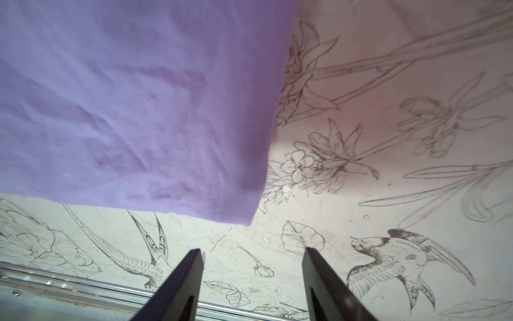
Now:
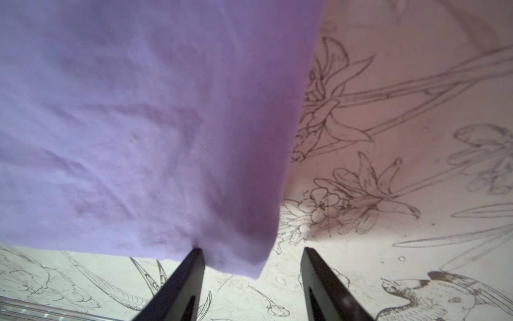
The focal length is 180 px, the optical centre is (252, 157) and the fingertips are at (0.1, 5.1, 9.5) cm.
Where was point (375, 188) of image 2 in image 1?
[342, 151]
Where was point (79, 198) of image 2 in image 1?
[100, 152]
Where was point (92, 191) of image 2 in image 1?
[111, 145]
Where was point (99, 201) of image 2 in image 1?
[117, 155]
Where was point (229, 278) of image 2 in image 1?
[221, 238]
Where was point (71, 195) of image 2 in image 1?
[93, 148]
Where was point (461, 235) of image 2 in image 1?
[412, 194]
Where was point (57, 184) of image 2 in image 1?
[82, 138]
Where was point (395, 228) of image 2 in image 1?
[360, 188]
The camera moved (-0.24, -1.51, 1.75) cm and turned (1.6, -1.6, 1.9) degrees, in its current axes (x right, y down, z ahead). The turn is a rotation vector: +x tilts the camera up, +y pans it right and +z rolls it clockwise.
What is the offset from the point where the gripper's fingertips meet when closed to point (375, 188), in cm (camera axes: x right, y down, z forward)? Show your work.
Same point in image 1: (342, 151)
Lens distortion: small
With the camera's turn undone = (342, 151) rotated by (-1.6, 1.6, -1.9) degrees = (348, 153)
Parallax in y = 153 - 188 = -35 px
Pixels from centre = 153 - 157 = -4 px
Depth = (focal length * move down - pixels from centre * move ahead) / parallax = (180 * (-1.51) - (-4) * 1.75) / (-35) = (-271.8 - (-7)) / (-35) = -264.8 / (-35) = 7.6 cm
Right of the camera = (x - centre x) * depth / focal length = (375 - 252) * 7.6 / 180 = 5.2 cm
Down from the camera = (y - centre y) * depth / focal length = (188 - 157) * 7.6 / 180 = 1.3 cm
Offset = (right, down, depth) - fingertips = (5.2, 1.3, 7.6) - (0.1, 5.1, 9.5) = (5.1, -3.8, -1.9) cm
Is that point where the fingertips would close? no
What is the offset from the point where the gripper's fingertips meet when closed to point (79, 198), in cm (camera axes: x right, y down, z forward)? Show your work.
Same point in image 1: (100, 152)
Lens distortion: small, but non-square pixels can throw off triangulation
Depth by eye ~ 8.0 cm
Right of the camera = (x - centre x) * depth / focal length = (79 - 252) * 8.0 / 180 = -7.7 cm
Down from the camera = (y - centre y) * depth / focal length = (198 - 157) * 8.0 / 180 = 1.8 cm
Offset = (right, down, depth) - fingertips = (-7.7, 1.8, 8.0) - (0.1, 5.1, 9.5) = (-7.8, -3.3, -1.5) cm
Is that point where the fingertips would close? no
